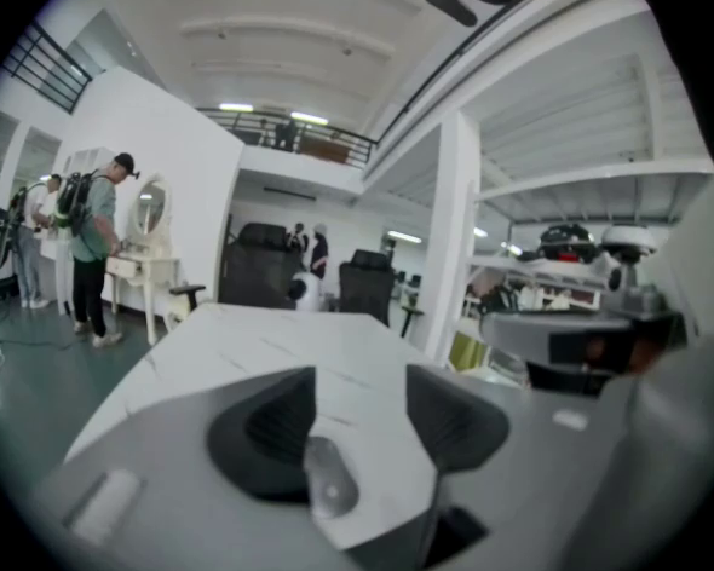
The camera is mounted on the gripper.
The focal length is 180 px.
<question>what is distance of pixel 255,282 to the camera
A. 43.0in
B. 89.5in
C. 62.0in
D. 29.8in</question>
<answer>A.</answer>
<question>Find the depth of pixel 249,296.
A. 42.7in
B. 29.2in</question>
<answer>A.</answer>
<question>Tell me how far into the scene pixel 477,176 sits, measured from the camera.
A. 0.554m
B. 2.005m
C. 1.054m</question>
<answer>C.</answer>
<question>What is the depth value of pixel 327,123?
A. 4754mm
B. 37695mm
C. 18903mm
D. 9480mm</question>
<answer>A.</answer>
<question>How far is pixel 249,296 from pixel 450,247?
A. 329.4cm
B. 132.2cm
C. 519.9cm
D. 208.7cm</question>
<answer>B.</answer>
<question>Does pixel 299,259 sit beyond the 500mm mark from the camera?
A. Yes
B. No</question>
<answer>A.</answer>
